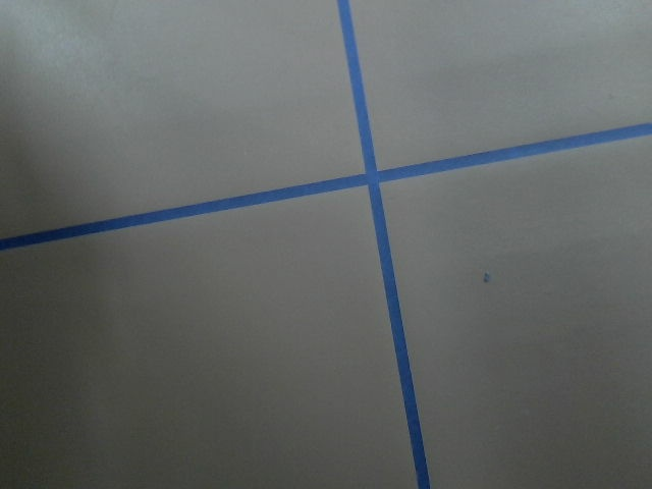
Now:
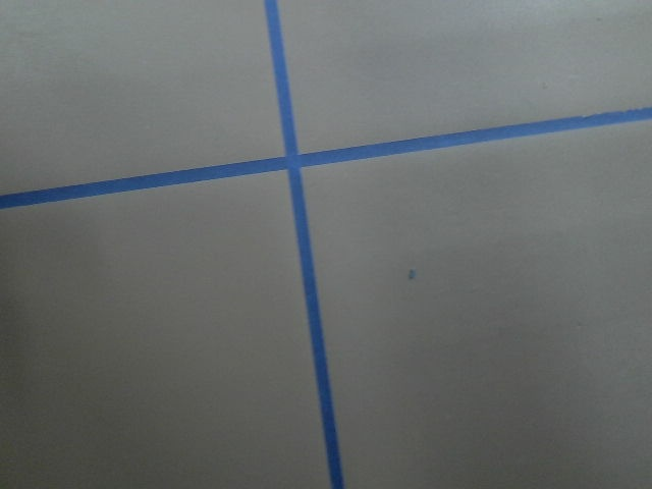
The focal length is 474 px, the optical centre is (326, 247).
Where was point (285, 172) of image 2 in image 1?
[366, 188]
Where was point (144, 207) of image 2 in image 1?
[244, 222]
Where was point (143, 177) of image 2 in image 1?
[242, 197]
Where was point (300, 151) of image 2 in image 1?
[379, 168]
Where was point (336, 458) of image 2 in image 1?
[420, 449]
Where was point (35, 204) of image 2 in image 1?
[153, 223]
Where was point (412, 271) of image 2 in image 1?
[486, 275]
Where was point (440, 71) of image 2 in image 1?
[508, 89]
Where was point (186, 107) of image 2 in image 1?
[278, 134]
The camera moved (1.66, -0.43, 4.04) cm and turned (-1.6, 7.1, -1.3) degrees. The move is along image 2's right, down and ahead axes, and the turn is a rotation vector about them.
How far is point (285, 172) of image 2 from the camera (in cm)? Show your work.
Match in image 1: (366, 188)
Lens distortion: small
Corrected for the turn = (366, 188) rotated by (1.6, -7.1, 1.3) degrees = (309, 175)
Disparity in x = 309 − 285 = 24 px
Pixels from centre = 309 − 326 = -17 px
Depth = (focal length × move right − pixels from centre × move ahead) / disparity = (474 × 1.66 − (-17) × 4.04) / 24 = (786.84 − (-68.68)) / 24 = 855.52 / 24 = 35.6 cm
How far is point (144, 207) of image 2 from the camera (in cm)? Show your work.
Match in image 1: (244, 222)
Lens distortion: small
Corrected for the turn = (244, 222) rotated by (1.6, -7.1, 1.3) degrees = (182, 205)
Disparity in x = 182 − 144 = 38 px
Pixels from centre = 182 − 326 = -144 px
Depth = (focal length × move right − pixels from centre × move ahead) / disparity = (474 × 1.66 − (-144) × 4.04) / 38 = (786.84 − (-581.76)) / 38 = 1368.6 / 38 = 36.0 cm
